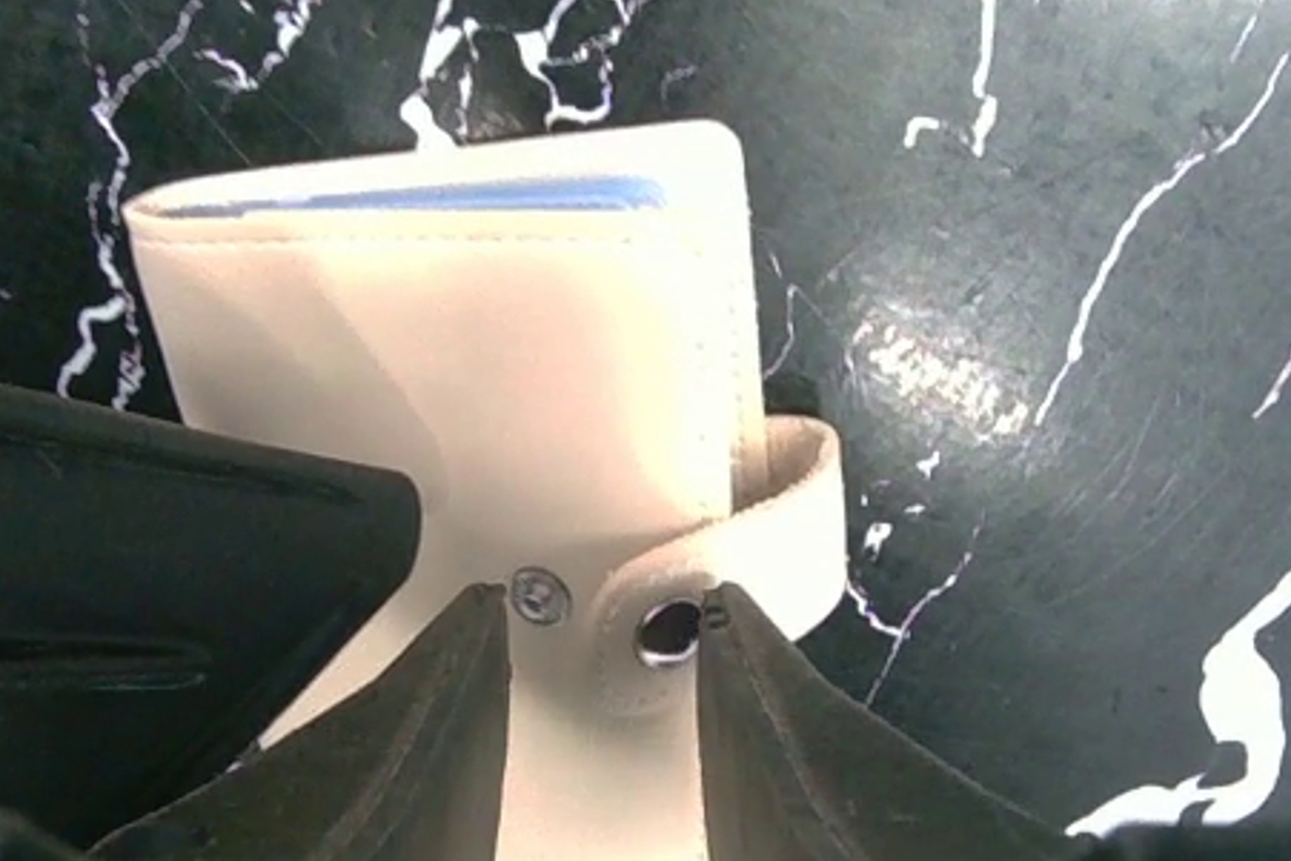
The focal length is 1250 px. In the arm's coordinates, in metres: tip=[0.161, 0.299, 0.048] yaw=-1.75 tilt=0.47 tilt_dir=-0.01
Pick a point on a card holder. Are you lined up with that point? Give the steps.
Card holder: pixel (465, 316)
Spot straight below the gripper: (604, 573)
Error right in the image ~ -0.017 m
Error up in the image ~ 0.032 m
Image right, in the arm's axes = (cos(yaw), sin(yaw)) = (cos(-1.75), sin(-1.75)) = (-0.178, -0.984)
Image up, in the arm's axes = (-sin(yaw), cos(yaw)) = (0.984, -0.178)
Move = error right * image right + error up * image up = -0.017 * (-0.178, -0.984) + 0.032 * (0.984, -0.178) = (0.035, 0.011) m
Target = tip + move = (0.161, 0.299) + (0.035, 0.011) = (0.196, 0.310) m
Distance to move = sqrt(0.035**2 + 0.011**2) = 0.037 m
Lined up (within 0.02 m)? 0.037 >= 0.02, so no
